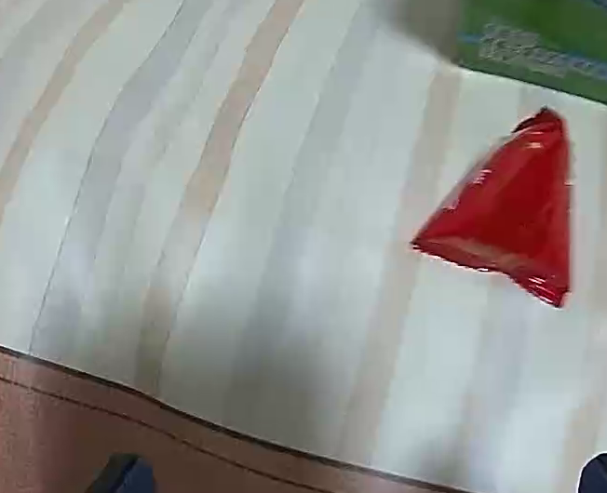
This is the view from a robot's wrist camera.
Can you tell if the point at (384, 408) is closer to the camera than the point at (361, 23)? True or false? true
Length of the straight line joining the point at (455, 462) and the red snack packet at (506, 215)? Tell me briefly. 8.6 centimeters
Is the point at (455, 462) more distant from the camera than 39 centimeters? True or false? false
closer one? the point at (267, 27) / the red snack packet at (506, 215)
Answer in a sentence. The red snack packet at (506, 215) is nearer the lens.
